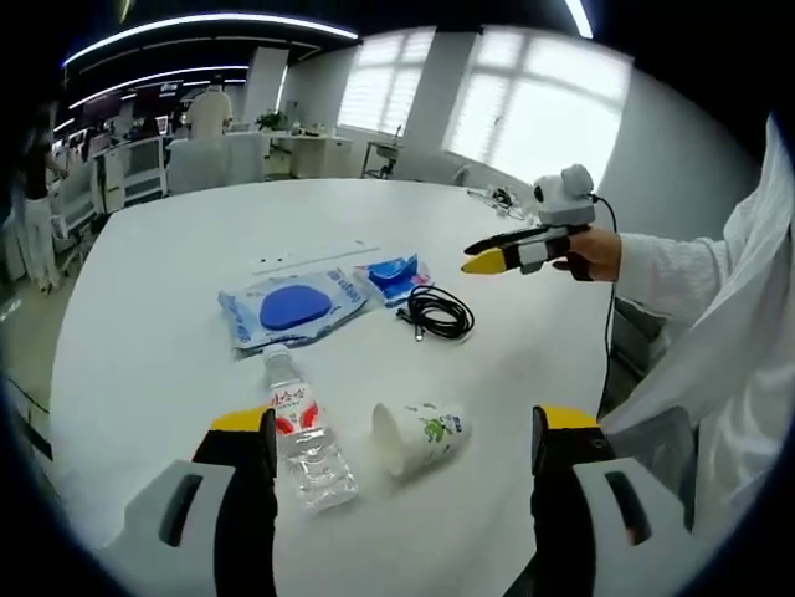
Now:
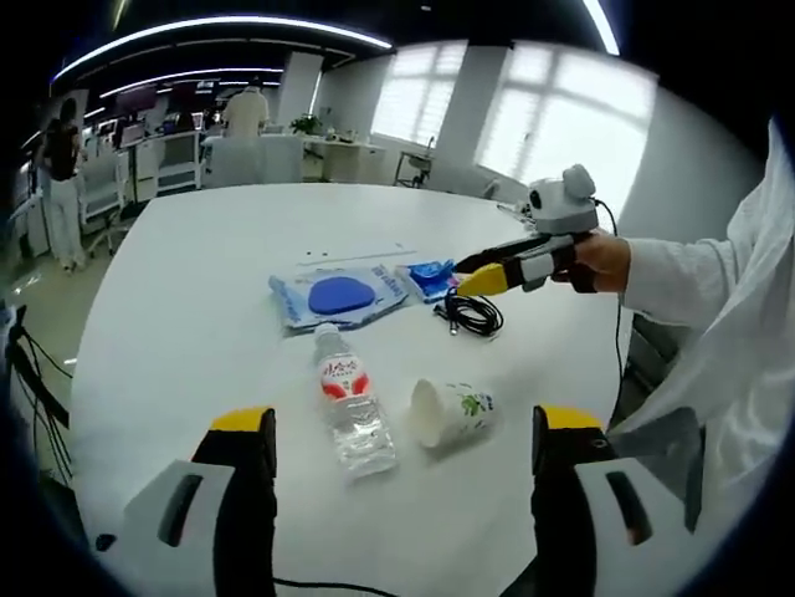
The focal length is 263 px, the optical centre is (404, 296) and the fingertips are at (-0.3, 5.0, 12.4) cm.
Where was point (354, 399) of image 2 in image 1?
[303, 434]
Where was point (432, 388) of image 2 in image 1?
[390, 416]
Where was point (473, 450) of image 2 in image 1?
[442, 474]
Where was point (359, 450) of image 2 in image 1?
[317, 482]
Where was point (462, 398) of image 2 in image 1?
[425, 423]
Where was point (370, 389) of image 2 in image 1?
[320, 420]
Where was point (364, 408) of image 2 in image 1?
[314, 442]
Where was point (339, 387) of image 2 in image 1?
[286, 421]
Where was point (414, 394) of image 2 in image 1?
[374, 418]
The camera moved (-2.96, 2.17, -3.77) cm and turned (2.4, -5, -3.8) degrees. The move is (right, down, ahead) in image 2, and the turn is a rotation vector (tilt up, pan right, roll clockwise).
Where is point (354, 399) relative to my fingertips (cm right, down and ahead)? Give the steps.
In image 1: (303, 434)
Lens distortion: too large to triangulate
Depth ≈ 22.1 cm
Right of the camera ≈ -4.5 cm
Down from the camera ≈ 9.3 cm
From the fingertips = (right, down, depth) − fingertips = (-4.5, 9.3, 22.1) − (-0.3, 5.0, 12.4) = (-4.2, 4.3, 9.7) cm
Between the fingers? no
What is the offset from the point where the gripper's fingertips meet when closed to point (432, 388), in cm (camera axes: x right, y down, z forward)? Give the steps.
In image 1: (390, 416)
Lens distortion: too large to triangulate
Depth ≈ 24.8 cm
Right of the camera ≈ 2.8 cm
Down from the camera ≈ 9.1 cm
From the fingertips = (right, down, depth) − fingertips = (2.8, 9.1, 24.8) − (-0.3, 5.0, 12.4) = (3.1, 4.1, 12.4) cm
Between the fingers? no
